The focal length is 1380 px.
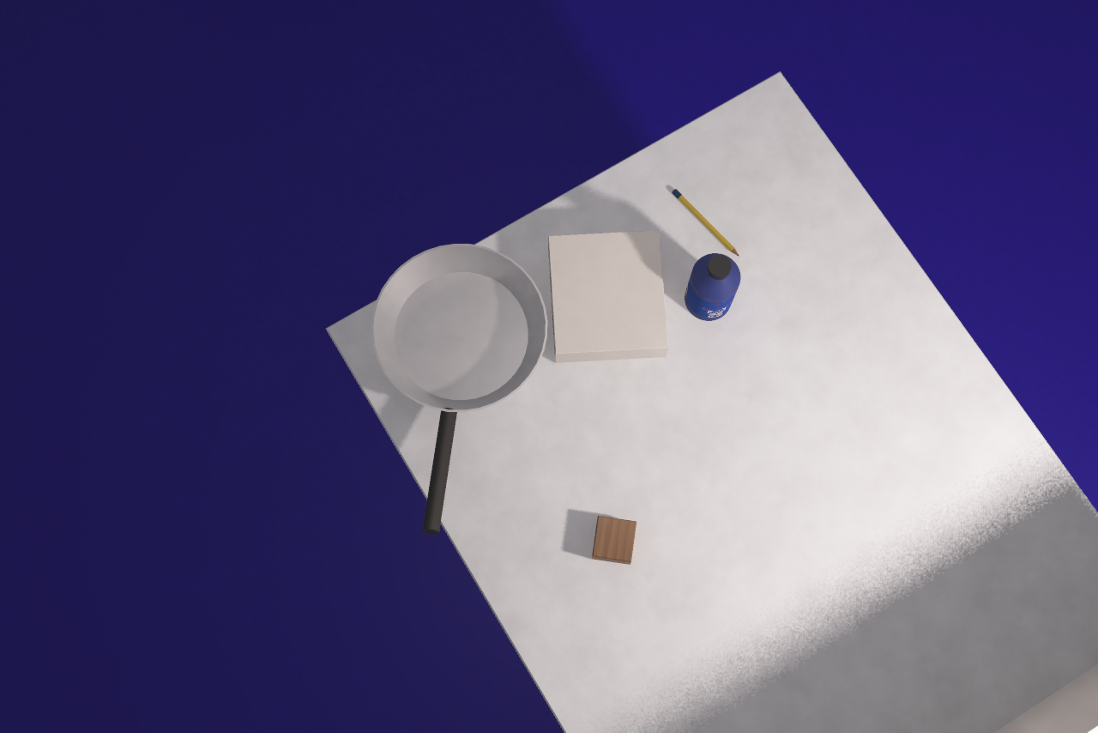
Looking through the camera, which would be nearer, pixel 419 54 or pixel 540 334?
pixel 540 334

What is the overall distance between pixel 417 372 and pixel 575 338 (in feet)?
0.734

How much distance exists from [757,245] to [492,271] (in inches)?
14.82

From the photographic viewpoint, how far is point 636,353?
6.166 ft

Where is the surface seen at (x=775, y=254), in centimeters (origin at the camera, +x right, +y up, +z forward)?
(32.0, 15.8, 194.8)

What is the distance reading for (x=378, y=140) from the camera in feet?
9.146

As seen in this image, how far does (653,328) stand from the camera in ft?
6.132

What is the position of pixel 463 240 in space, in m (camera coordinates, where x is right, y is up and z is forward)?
(-0.169, 0.249, 2.730)

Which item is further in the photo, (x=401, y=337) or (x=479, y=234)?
(x=479, y=234)

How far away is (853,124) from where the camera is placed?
2801mm

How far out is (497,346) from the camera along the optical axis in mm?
1906

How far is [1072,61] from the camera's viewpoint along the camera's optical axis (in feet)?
9.321

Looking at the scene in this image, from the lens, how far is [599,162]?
2.776 meters

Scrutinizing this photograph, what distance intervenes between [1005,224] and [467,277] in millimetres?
1316

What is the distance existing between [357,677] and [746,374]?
3.371ft

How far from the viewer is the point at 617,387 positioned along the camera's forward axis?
189.5 centimetres

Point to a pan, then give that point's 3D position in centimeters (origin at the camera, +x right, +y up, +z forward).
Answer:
(457, 339), at (-12.7, 3.7, 190.9)

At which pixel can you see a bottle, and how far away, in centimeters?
(712,287), 182.0 centimeters

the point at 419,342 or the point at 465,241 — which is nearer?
the point at 419,342
